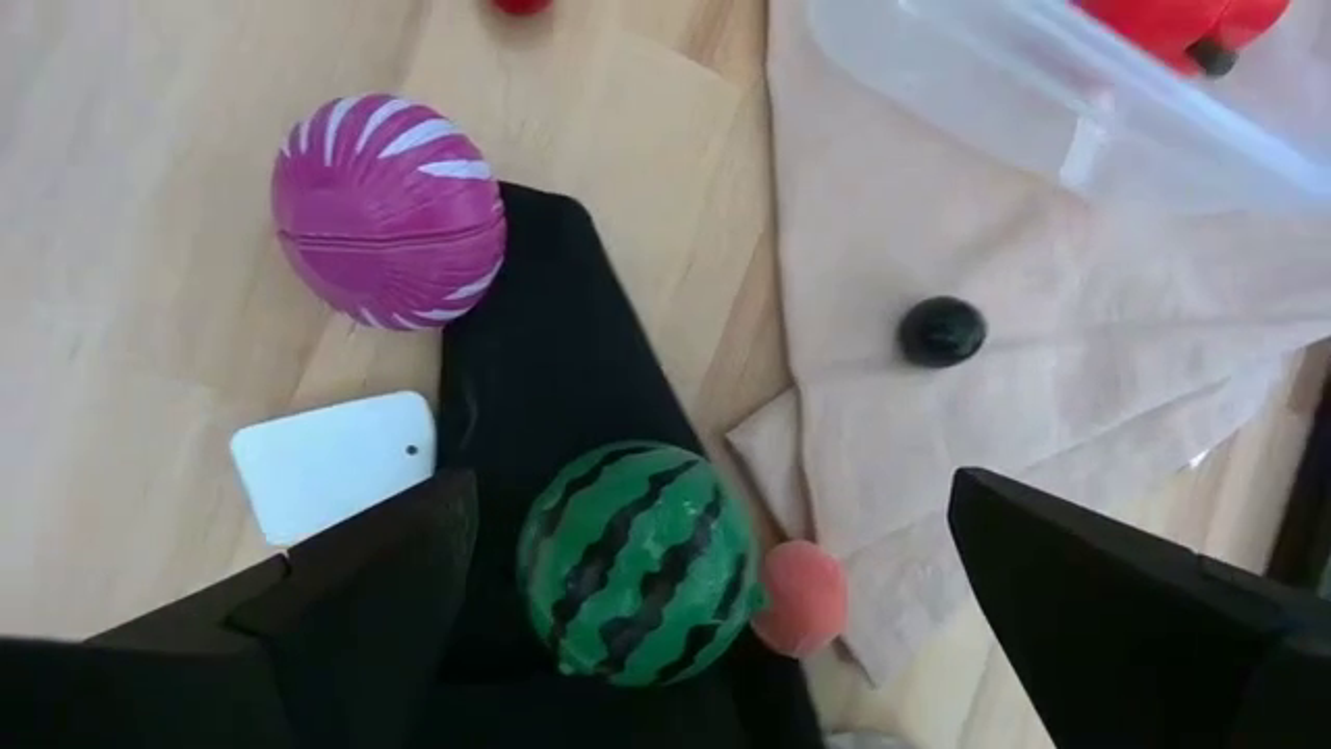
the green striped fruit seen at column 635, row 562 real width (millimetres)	58
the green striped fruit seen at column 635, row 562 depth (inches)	6
